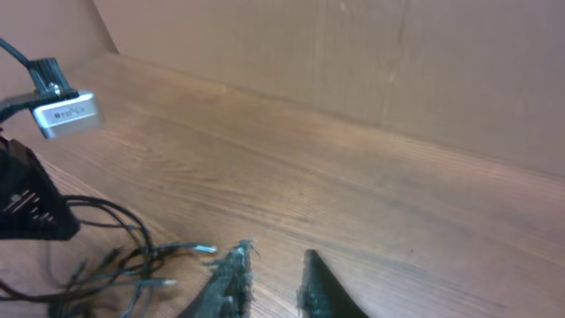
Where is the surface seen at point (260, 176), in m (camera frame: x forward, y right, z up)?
(0.519, -0.035, -0.033)

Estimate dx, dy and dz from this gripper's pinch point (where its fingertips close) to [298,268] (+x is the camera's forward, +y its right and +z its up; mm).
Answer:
(307, 26, -120)

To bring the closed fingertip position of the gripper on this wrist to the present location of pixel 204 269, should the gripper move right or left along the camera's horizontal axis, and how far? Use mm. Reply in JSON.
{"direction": "left", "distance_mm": 109}

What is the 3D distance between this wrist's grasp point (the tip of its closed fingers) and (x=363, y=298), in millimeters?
328

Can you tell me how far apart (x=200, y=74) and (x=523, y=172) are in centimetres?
72.4

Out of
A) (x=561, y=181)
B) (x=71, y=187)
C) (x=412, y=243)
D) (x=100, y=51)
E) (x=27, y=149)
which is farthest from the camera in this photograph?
(x=100, y=51)

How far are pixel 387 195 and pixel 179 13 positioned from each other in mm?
591

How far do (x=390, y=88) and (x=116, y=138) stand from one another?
22.63 inches

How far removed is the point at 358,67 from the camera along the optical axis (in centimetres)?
51.7

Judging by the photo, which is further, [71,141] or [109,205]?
[71,141]

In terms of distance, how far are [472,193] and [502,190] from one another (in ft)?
0.157

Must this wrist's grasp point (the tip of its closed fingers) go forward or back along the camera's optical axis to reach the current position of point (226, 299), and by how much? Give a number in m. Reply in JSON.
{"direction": "back", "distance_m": 0.033}

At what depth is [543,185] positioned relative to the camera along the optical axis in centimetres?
45.8

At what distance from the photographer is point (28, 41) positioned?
0.716m

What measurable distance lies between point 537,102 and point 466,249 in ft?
0.780

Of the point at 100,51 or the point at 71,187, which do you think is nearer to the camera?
the point at 71,187

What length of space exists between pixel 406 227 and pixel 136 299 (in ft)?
1.310

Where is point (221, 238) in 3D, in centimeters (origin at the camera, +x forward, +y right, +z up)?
(44.2, -9.1, -12.4)

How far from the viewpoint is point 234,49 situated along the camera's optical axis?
0.637 m

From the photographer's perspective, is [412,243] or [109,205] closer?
[412,243]

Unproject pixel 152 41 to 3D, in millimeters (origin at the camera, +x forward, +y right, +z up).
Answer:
(770, -346, 313)

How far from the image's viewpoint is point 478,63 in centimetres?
41.5

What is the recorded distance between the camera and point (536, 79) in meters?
0.393

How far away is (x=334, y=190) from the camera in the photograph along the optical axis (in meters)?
0.485

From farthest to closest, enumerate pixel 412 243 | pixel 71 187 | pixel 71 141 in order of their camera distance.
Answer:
pixel 71 141 → pixel 71 187 → pixel 412 243

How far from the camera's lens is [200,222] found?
1.524ft

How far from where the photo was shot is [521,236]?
404mm
